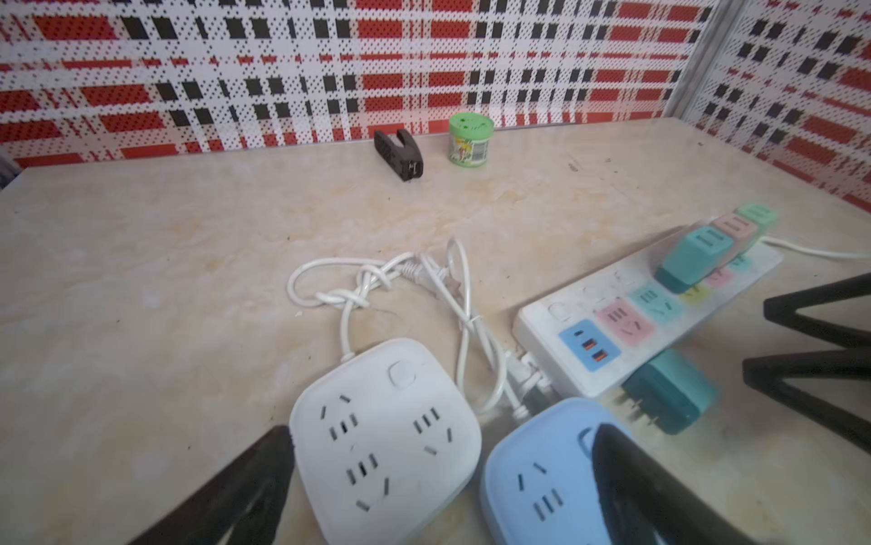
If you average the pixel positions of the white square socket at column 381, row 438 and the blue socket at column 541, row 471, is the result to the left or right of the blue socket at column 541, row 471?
Left

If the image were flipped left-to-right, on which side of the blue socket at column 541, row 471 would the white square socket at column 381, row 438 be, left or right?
Right

